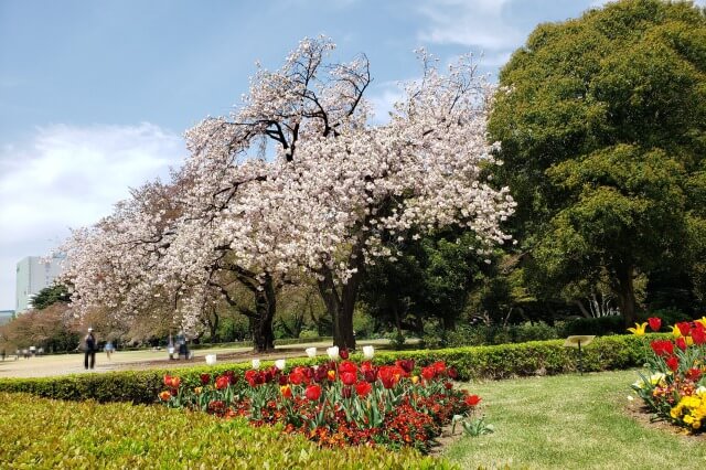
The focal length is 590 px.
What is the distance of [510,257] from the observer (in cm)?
3212

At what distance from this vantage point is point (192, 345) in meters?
59.4

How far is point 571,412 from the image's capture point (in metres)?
8.31

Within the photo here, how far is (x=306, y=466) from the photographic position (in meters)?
3.77

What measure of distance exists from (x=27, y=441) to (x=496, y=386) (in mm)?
8623

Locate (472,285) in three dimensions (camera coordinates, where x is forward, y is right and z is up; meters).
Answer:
(26.88, 5.47, -2.29)

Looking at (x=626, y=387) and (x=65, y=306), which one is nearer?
(x=626, y=387)

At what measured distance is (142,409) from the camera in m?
7.33

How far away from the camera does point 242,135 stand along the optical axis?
1953 cm

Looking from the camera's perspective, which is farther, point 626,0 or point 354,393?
point 626,0

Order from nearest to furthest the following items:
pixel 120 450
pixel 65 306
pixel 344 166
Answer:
pixel 120 450 → pixel 344 166 → pixel 65 306

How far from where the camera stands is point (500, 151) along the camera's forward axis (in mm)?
20828

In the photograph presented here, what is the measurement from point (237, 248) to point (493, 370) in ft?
26.4

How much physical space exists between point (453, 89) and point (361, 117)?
13.7ft

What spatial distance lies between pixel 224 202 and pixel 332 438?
14272 mm

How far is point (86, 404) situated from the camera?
26.6 feet

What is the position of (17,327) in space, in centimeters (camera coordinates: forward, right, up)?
(6128, -3502, -960)

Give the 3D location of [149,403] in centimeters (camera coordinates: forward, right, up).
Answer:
(1161, -402, -332)

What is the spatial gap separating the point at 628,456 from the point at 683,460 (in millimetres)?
507

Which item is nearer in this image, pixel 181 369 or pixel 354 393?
pixel 354 393

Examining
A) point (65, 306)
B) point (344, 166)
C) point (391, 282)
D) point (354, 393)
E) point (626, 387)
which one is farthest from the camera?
point (65, 306)

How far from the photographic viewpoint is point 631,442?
659cm

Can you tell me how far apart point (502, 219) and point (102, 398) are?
1166 cm
